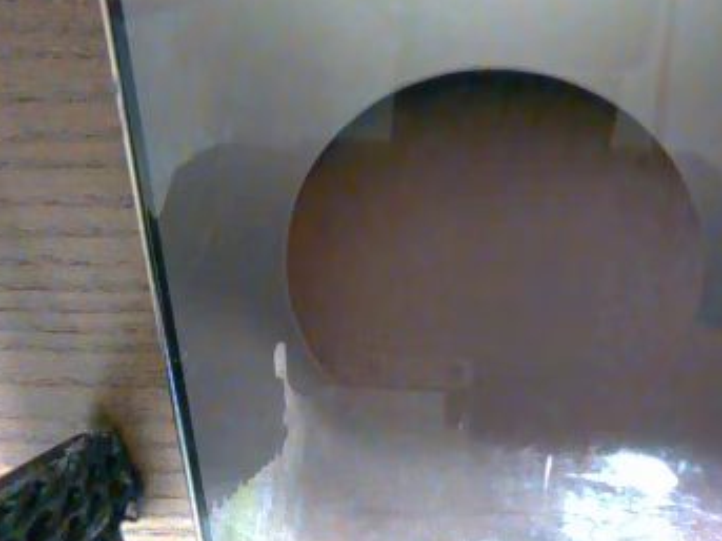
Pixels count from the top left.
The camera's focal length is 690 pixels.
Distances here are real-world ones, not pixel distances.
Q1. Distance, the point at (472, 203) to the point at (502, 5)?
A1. 2.1 centimeters

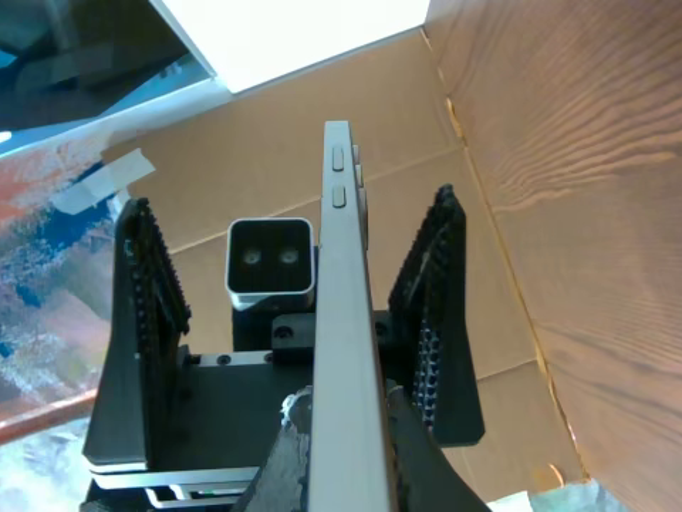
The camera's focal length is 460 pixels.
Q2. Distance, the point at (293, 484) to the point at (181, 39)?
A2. 69.6 centimeters

